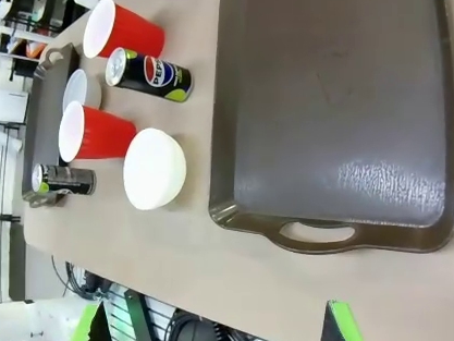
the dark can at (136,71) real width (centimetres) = 4.9
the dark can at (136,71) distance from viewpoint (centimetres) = 48.4
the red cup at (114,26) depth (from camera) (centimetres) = 53.3
